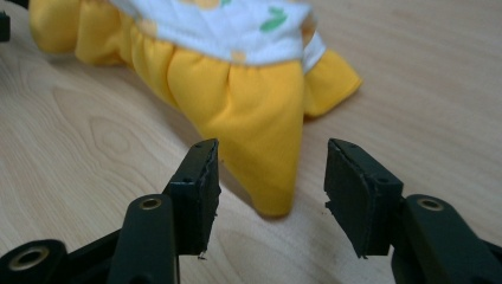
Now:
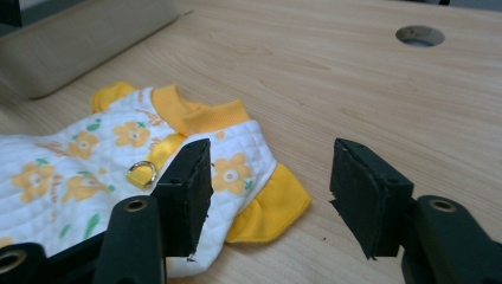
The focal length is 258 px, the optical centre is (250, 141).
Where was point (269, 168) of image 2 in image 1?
[319, 51]
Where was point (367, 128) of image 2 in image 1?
[422, 28]
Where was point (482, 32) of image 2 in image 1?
out of view
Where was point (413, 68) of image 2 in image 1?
out of view
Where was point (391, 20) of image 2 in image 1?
out of view
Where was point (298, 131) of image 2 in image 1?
[346, 29]
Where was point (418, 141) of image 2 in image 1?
[480, 40]
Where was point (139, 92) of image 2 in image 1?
out of view
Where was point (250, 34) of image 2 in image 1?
out of view
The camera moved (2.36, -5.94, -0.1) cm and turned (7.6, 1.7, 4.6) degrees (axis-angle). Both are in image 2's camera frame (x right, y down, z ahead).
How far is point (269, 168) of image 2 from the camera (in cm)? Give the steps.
Same point in image 1: (319, 51)
Lens distortion: small
Corrected for the turn = (319, 51) rotated by (-7.6, -1.7, -4.6) degrees = (303, 84)
Disparity in y = 84 − 168 = -84 px
Pixels from centre = 84 − 141 = -57 px
Depth = (focal length × move down − pixels from centre × move ahead) ÷ disparity = (258 × (-5.94) − (-57) × (-0.1)) ÷ (-84) = (-1532.52 − 5.7) ÷ (-84) = -1538.22 ÷ (-84) = 18.3 cm
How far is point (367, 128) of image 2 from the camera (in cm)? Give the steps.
Same point in image 1: (422, 28)
Lens distortion: small
Corrected for the turn = (422, 28) rotated by (-7.6, -1.7, -4.6) degrees = (395, 56)
Disparity in y = 56 − 128 = -72 px
Pixels from centre = 56 − 141 = -85 px
Depth = (focal length × move down − pixels from centre × move ahead) ÷ disparity = (258 × (-5.94) − (-85) × (-0.1)) ÷ (-72) = (-1532.52 − 8.5) ÷ (-72) = -1541.02 ÷ (-72) = 21.4 cm
